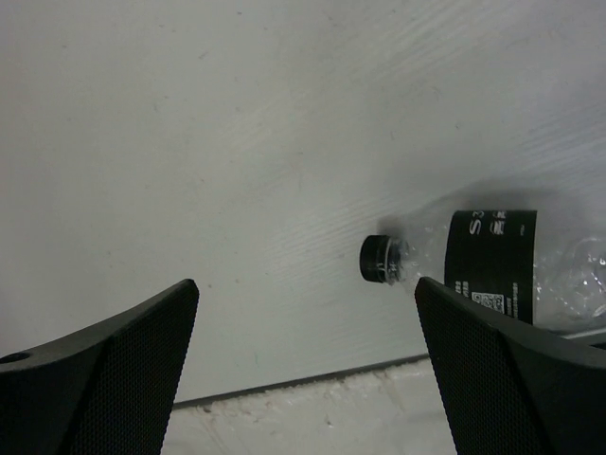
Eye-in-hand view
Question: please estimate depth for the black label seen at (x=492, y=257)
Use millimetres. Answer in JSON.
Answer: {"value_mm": 186}

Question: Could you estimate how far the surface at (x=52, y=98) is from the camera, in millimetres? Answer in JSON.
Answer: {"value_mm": 329}

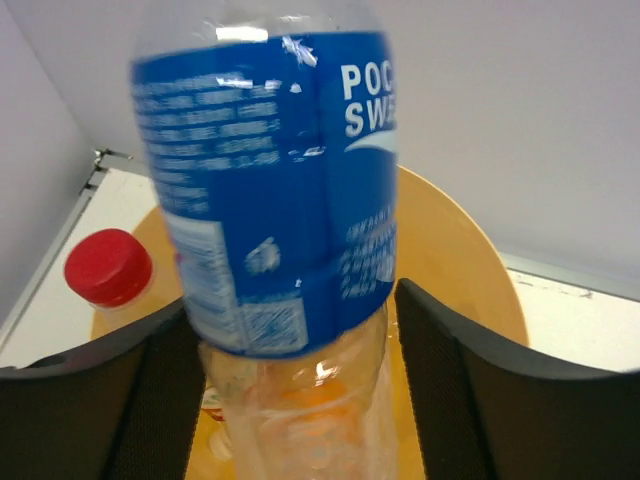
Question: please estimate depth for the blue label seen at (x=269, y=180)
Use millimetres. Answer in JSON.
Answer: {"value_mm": 84}

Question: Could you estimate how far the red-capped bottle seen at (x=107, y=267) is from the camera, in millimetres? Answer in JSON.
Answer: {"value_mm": 153}

